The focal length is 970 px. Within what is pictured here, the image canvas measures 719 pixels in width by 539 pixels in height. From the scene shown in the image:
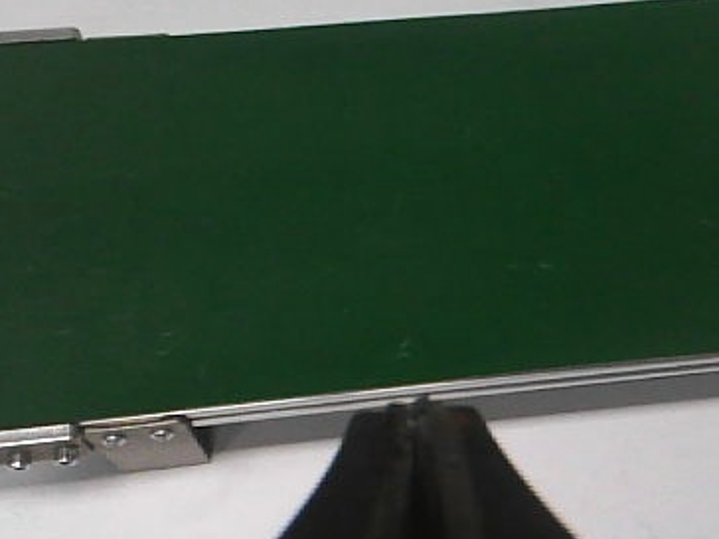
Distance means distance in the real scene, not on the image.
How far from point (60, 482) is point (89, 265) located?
0.313 ft

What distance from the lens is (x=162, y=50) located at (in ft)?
1.23

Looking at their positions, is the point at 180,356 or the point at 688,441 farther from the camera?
the point at 688,441

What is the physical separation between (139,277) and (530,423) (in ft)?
0.55

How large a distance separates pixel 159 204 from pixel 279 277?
52 mm

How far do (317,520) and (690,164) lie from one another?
0.997ft

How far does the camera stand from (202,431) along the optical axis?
1.204ft

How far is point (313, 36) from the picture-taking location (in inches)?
14.92

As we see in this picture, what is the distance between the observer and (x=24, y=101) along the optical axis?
367 mm

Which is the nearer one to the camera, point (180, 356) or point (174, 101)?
point (180, 356)

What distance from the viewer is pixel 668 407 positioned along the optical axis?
397 mm

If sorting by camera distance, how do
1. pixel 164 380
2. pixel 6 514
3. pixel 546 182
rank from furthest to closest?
pixel 6 514
pixel 546 182
pixel 164 380

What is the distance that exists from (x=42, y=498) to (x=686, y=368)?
9.69 inches

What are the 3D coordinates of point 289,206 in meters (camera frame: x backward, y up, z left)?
(-0.353, 0.023, 0.025)

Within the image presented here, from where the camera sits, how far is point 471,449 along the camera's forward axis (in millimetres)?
103

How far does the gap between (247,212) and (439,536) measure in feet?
0.88

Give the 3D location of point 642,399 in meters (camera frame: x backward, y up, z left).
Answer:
(-0.398, -0.054, -0.118)

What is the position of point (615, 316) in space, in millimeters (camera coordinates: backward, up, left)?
(-337, -17, -90)

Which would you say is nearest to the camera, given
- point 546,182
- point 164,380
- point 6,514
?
point 164,380

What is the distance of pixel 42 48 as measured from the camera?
0.38m

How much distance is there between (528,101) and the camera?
37.0 centimetres

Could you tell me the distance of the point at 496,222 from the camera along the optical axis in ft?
1.15

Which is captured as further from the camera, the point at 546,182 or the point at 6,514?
the point at 6,514
